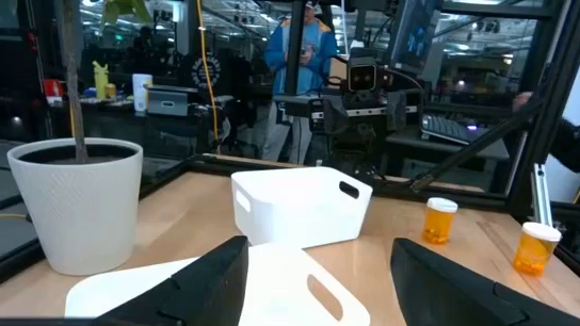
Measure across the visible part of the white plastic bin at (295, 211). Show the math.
Real size ≈ 20.3 cm
Edge pixels: (235, 212), (368, 203)
Apparent size = √((368 - 235)² + (212 - 203)²) = 133 px
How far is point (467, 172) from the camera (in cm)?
104.9
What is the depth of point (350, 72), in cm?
56.1
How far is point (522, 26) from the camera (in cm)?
274.3
